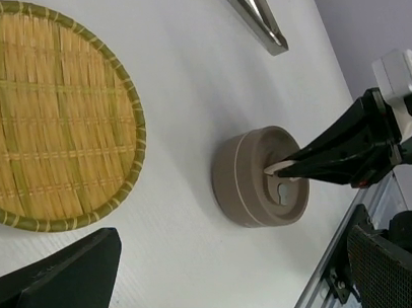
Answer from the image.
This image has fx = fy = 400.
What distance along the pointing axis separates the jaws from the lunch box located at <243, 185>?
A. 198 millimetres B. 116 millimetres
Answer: A
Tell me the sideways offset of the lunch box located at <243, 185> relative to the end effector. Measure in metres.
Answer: Right 0.014 metres
